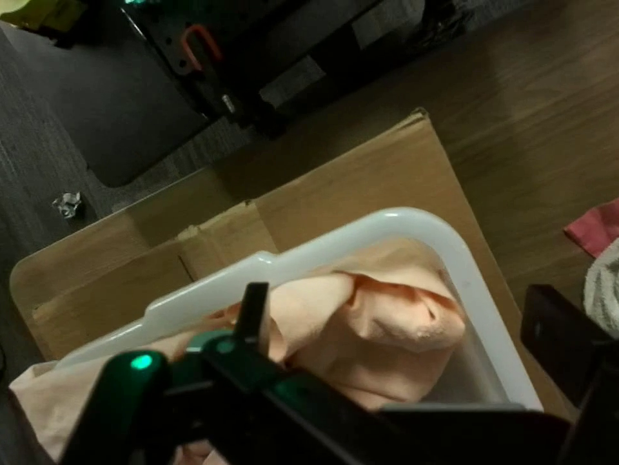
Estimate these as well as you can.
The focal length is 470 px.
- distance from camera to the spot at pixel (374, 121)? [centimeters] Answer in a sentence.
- The camera's distance to the spot at pixel (374, 121) comes out to 56.9 cm.
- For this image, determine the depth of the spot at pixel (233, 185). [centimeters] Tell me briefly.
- The spot at pixel (233, 185) sits 61.7 cm from the camera.
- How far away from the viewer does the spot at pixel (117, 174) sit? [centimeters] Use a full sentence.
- The range from the camera to the spot at pixel (117, 174) is 52.2 cm.
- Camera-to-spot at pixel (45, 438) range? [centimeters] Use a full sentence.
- Seen from the camera, the spot at pixel (45, 438) lies at a depth of 27.6 cm.
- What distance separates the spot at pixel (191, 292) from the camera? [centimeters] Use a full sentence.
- The spot at pixel (191, 292) lies at roughly 25.8 cm from the camera.
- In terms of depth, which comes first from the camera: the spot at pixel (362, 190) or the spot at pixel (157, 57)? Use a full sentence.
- Comparing the spot at pixel (362, 190) with the spot at pixel (157, 57), the nearer to the camera is the spot at pixel (362, 190).
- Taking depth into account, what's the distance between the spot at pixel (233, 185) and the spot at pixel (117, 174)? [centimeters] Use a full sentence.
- In the real scene, the spot at pixel (233, 185) and the spot at pixel (117, 174) are separated by 14.6 cm, point to point.
